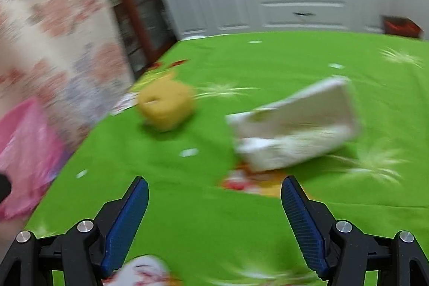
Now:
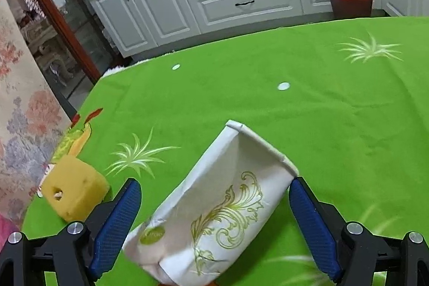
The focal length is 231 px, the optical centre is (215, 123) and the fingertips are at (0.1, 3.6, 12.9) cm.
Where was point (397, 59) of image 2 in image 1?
[418, 67]
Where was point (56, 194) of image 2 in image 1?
[150, 102]
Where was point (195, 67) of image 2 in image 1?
[269, 44]
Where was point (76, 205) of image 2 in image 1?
[170, 109]
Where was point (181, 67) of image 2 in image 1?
[258, 42]
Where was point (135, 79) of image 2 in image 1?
[219, 44]
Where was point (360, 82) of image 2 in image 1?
[389, 74]
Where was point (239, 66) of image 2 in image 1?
[304, 49]
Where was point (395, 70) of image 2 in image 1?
[415, 73]
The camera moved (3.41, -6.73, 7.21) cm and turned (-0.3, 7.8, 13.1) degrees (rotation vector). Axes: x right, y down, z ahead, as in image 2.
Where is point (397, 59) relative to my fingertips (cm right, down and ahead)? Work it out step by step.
Same point in image 1: (418, 67)
Lens distortion: too large to triangulate
Depth by eye ≈ 16.7 cm
Right of the camera ≈ 17.7 cm
Down from the camera ≈ -6.2 cm
From the fingertips = (right, down, depth) - fingertips = (17.7, -6.2, 16.7) - (0.1, 3.6, 12.9) = (17.6, -9.8, 3.8) cm
Between the fingers? no
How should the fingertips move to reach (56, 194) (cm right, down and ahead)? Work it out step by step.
Same point in image 1: (150, 102)
Lens distortion: too large to triangulate
Depth by eye ≈ 16.3 cm
Right of the camera ≈ -14.2 cm
Down from the camera ≈ 6.4 cm
From the fingertips = (right, down, depth) - fingertips = (-14.2, 6.4, 16.3) - (0.1, 3.6, 12.9) = (-14.3, 2.8, 3.4) cm
Between the fingers? no
